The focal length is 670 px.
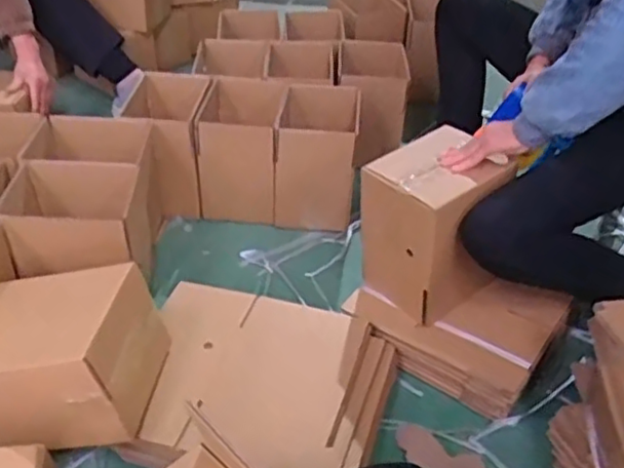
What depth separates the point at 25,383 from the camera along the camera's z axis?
849 mm

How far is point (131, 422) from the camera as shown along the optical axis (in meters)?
0.894

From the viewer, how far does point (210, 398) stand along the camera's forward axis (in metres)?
0.973

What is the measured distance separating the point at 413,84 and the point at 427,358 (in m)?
0.888

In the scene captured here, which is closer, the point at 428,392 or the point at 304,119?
the point at 428,392

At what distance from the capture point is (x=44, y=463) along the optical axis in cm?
81.4

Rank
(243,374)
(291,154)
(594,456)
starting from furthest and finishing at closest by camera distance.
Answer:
(291,154) → (243,374) → (594,456)

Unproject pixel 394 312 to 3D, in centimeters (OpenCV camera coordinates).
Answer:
(13.7, 13.0, 110.9)

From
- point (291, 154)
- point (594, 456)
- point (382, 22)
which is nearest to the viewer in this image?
point (594, 456)

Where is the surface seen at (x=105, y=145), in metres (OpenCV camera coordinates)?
(-0.394, -0.169, 1.274)

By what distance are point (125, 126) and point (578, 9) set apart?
820 millimetres

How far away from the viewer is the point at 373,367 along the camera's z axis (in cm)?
106.5

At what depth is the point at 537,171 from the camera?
3.374 feet

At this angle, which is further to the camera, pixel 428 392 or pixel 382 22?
pixel 382 22

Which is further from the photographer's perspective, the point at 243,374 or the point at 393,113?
the point at 393,113

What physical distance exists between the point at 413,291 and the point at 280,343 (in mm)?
229

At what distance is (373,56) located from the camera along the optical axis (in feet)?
5.190

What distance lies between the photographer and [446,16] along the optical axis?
1337mm

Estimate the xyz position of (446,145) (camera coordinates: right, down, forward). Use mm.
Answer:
(221, -145, 1095)

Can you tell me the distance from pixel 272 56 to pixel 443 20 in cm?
45.1

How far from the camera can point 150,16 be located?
1751 millimetres

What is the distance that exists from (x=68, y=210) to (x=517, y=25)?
35.99 inches

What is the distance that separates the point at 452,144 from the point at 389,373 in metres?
0.390
